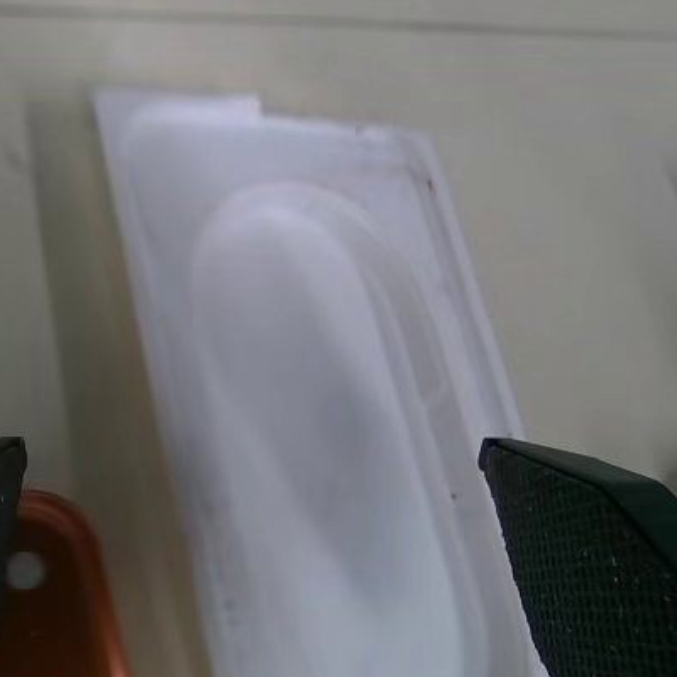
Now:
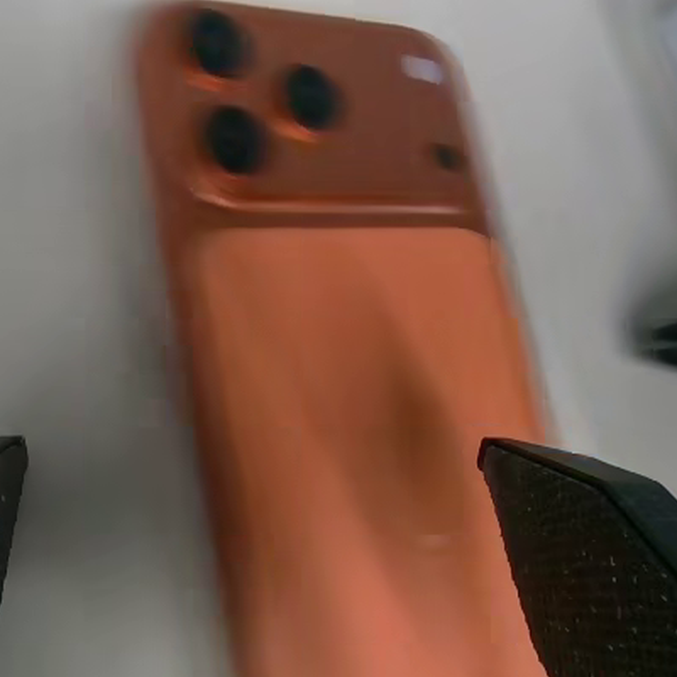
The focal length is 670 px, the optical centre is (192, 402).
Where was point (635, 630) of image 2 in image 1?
on the gripper
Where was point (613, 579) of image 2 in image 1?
on the gripper
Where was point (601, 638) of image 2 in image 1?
on the gripper
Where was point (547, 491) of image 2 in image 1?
on the gripper
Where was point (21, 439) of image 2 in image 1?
on the gripper
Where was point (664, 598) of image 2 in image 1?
on the gripper
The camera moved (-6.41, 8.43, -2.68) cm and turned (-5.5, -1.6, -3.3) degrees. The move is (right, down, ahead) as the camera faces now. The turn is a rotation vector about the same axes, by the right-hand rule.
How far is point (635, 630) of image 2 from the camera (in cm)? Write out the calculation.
Match in image 1: it moves with the camera, so can't triangulate
Depth by eye: about 6.5 cm
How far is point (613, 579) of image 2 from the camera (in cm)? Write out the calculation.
Match in image 1: it moves with the camera, so can't triangulate
Depth by eye: about 6.8 cm
